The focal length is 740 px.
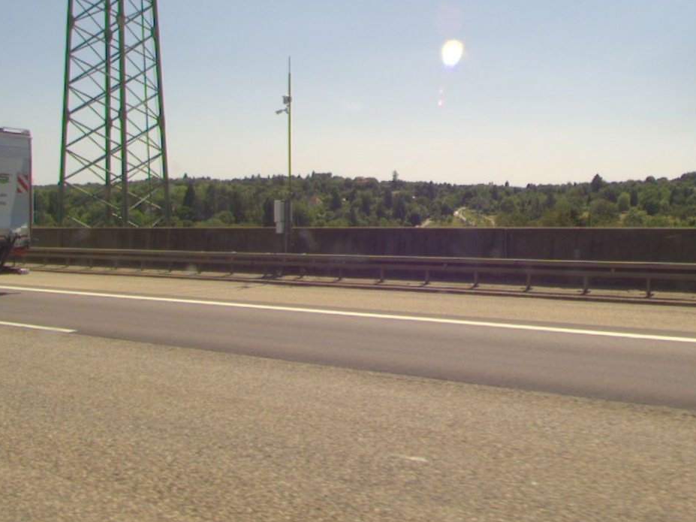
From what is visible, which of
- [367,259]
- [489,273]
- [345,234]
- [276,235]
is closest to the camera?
[489,273]

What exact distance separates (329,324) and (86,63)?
58.6 meters

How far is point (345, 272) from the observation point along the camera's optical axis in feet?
67.2

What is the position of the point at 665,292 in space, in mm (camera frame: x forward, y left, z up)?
(14941, -6659, -644)

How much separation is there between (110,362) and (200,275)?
44.7 ft

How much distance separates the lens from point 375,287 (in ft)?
58.4

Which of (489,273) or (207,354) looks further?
(489,273)

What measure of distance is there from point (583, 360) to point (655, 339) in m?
2.53

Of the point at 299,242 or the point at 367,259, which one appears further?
the point at 299,242

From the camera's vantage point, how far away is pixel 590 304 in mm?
14462

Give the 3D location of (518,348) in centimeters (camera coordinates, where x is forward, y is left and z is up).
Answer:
(923, -217, -107)

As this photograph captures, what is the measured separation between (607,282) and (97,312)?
10.5m

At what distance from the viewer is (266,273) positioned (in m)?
21.1

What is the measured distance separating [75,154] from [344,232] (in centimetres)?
5110

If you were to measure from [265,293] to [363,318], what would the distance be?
18.0 feet

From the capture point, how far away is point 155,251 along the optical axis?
23.4 metres

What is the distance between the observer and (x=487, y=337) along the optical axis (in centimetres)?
1021

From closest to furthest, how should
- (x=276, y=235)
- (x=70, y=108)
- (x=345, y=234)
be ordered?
(x=345, y=234), (x=276, y=235), (x=70, y=108)

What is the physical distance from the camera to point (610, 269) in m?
14.8

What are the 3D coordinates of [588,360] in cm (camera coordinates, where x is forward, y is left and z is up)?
(830, -276, -110)

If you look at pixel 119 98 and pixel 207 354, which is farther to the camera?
pixel 119 98

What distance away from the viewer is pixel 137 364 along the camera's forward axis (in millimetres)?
8468

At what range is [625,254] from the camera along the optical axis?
621 inches
